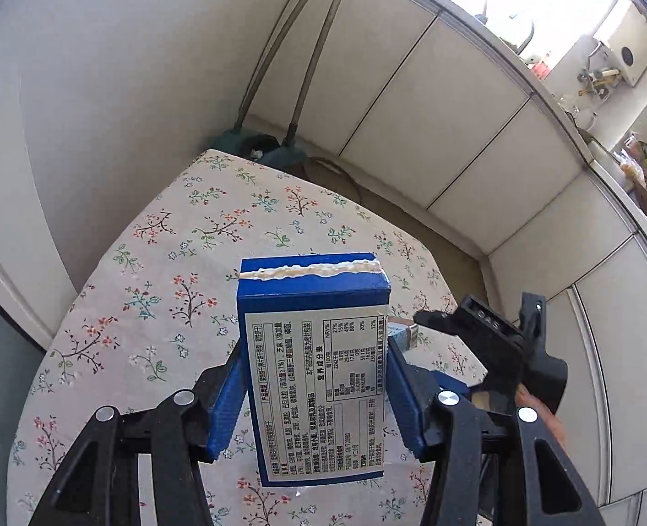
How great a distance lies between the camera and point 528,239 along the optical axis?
3.155 feet

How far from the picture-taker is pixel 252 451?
0.214 metres

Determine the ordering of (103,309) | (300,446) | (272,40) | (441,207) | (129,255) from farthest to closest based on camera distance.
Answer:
(441,207) > (272,40) > (129,255) > (103,309) > (300,446)

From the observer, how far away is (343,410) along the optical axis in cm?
10.9

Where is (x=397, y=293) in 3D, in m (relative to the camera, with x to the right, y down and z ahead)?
(0.112, 0.045, 0.418)

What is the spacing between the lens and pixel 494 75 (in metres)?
0.630

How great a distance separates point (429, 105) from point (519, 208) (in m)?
0.578

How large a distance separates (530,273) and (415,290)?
31.49 inches

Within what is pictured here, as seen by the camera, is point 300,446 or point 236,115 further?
point 236,115

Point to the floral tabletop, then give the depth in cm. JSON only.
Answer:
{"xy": [172, 268], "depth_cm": 27.9}

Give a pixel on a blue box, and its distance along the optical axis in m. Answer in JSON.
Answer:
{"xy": [314, 378], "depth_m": 0.107}

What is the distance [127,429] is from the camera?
2.33 inches

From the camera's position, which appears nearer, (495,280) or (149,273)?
(149,273)

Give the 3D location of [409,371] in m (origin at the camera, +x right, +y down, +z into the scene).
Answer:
(0.032, 0.040, 0.095)

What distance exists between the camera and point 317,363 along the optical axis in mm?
108

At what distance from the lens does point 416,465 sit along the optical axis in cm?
27.1

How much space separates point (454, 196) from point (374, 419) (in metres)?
1.071

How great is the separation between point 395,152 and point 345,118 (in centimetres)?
21.3

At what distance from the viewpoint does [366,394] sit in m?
0.111
